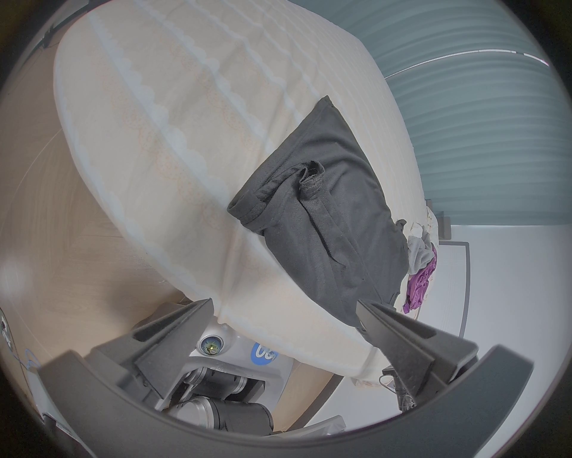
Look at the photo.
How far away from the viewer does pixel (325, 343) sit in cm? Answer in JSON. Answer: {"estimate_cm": 22.2}
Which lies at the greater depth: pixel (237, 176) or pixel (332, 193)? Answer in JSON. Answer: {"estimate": "pixel (332, 193)"}
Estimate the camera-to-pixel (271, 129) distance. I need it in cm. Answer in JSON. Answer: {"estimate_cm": 15.5}
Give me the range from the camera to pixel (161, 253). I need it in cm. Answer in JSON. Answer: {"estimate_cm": 10.5}
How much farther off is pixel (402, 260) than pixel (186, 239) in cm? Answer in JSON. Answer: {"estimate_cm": 30.8}
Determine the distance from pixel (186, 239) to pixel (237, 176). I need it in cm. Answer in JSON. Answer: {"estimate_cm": 7.2}
